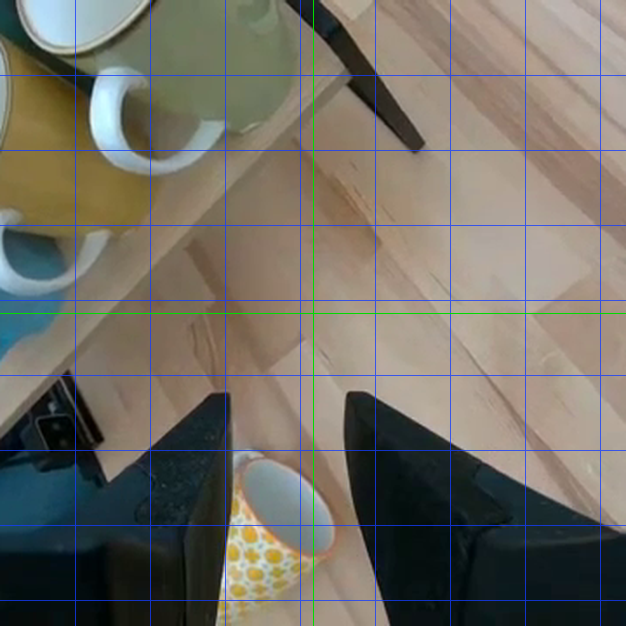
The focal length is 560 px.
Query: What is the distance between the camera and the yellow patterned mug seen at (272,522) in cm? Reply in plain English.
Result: The range from the camera to the yellow patterned mug seen at (272,522) is 39.8 centimeters.
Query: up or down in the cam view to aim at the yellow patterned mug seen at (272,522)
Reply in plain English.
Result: For the jaws to point directly at the yellow patterned mug seen at (272,522), the camera frame direction is down.
